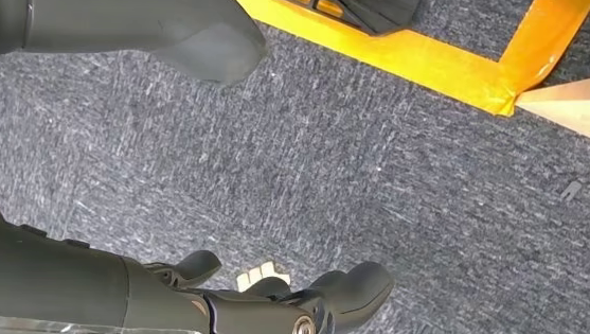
Relative to the camera, is the spot at 263,193 nearer than the spot at 589,218?

no

How far from the camera would you say the spot at 554,171 is in cm?

61.9 cm

Can you measure the spot at 263,193 to the spot at 546,230 in cm?

41.5 cm

Camera distance of the spot at 371,207 in cm?

70.6 cm

